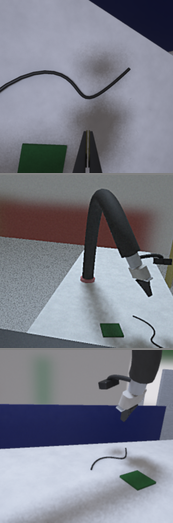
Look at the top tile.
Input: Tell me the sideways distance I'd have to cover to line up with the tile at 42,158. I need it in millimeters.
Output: It comes to 84 mm to the left.
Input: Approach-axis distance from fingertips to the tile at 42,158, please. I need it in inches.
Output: Approx. 3.1 in.
